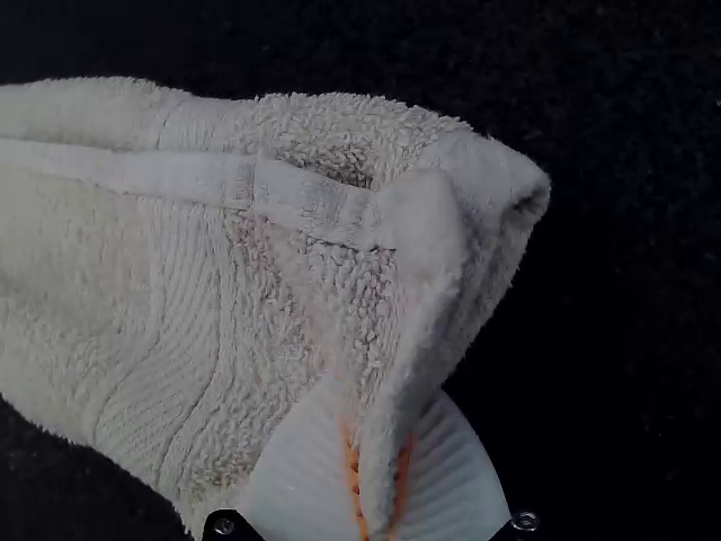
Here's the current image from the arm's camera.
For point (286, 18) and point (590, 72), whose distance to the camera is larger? point (286, 18)
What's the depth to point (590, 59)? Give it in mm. 104
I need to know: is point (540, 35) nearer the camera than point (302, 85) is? Yes.
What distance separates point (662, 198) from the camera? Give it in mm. 96
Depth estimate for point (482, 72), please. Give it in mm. 114
